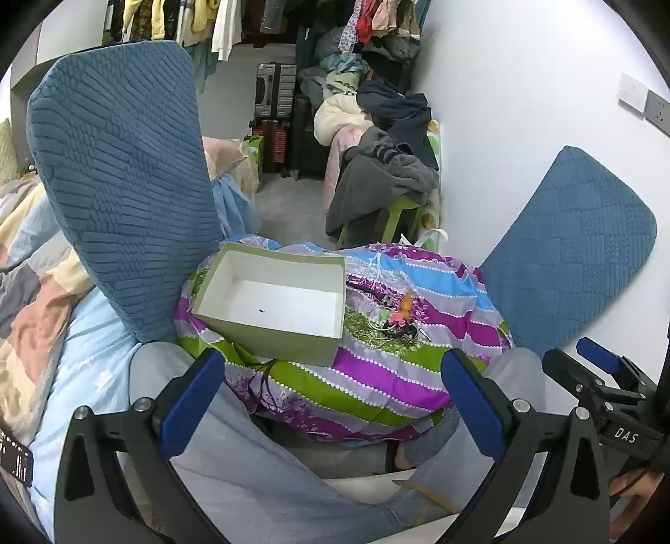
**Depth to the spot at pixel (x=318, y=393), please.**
Approx. 40.8 centimeters

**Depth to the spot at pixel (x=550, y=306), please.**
Approx. 42.0 centimeters

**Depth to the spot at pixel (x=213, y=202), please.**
Approx. 51.4 centimeters

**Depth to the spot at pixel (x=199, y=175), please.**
Approx. 43.3 centimeters

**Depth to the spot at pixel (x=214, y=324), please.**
Approx. 36.9 centimeters

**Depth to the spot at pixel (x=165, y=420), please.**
Approx. 5.8 centimeters

